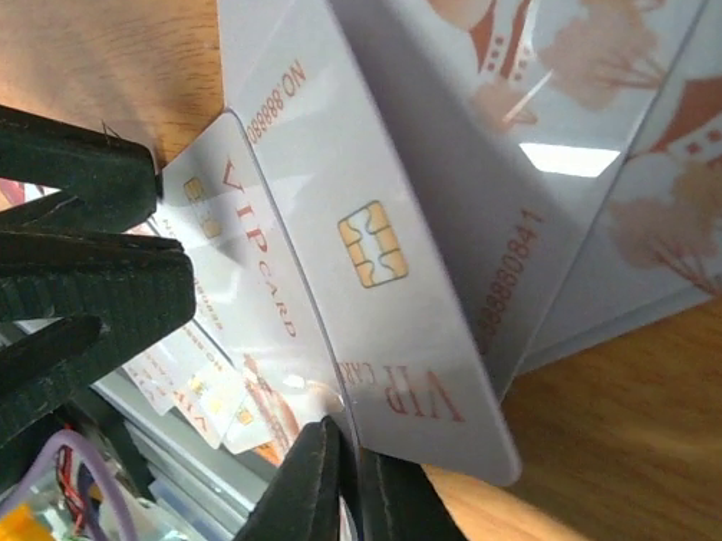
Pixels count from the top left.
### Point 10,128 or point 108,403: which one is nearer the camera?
point 10,128

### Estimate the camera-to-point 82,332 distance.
approximately 89 millimeters

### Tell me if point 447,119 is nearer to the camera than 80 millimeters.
yes

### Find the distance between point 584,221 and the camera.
approximately 56 millimeters

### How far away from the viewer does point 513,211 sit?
approximately 61 millimeters

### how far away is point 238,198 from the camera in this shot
approximately 90 millimeters

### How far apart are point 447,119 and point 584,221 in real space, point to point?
approximately 18 millimeters

